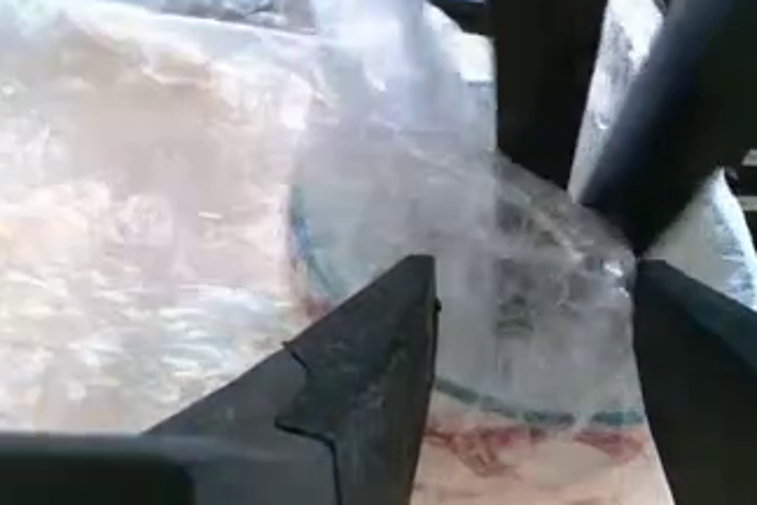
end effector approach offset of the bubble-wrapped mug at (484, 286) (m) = 0.007
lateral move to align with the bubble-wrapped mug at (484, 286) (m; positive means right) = -0.007
